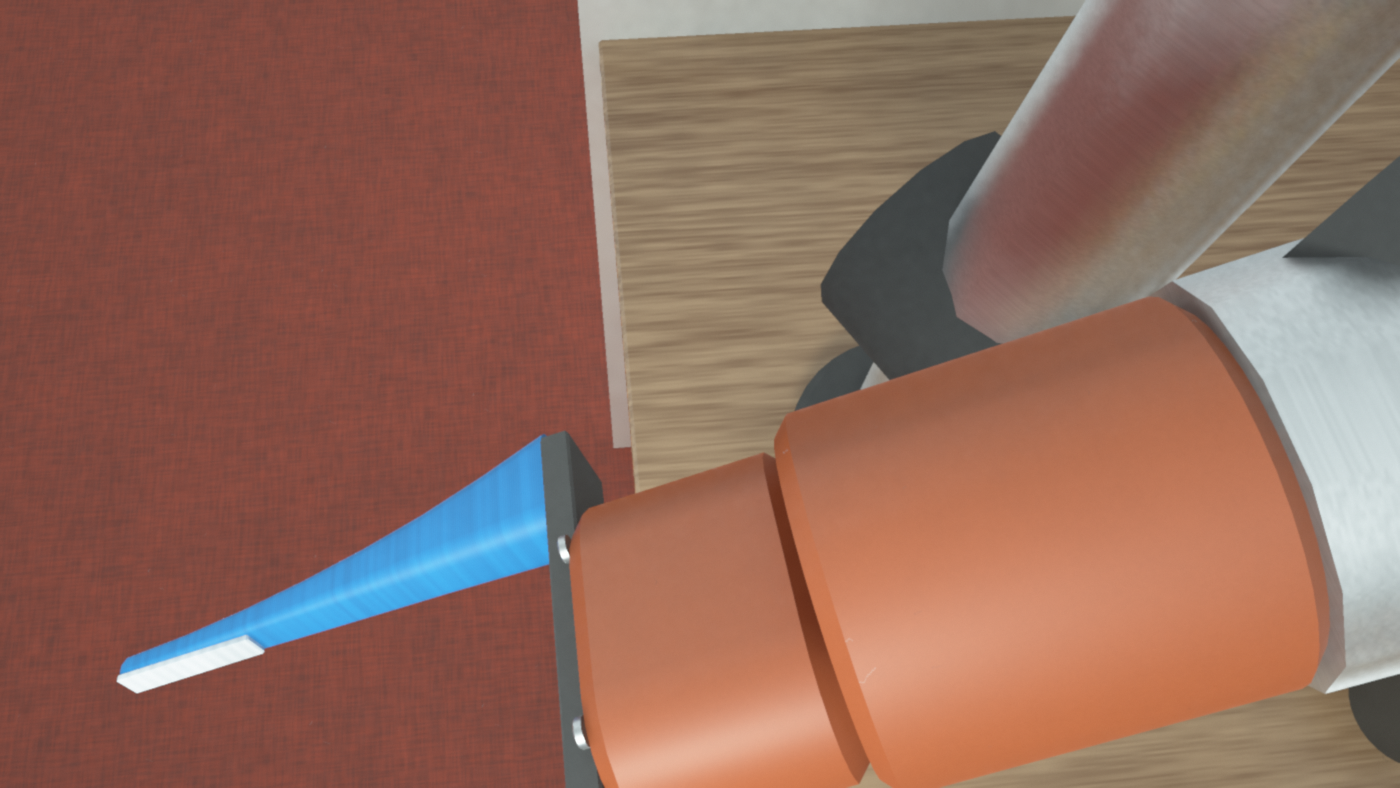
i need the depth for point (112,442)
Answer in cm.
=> 130.7
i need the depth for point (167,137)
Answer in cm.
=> 146.3
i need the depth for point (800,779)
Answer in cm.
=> 16.7
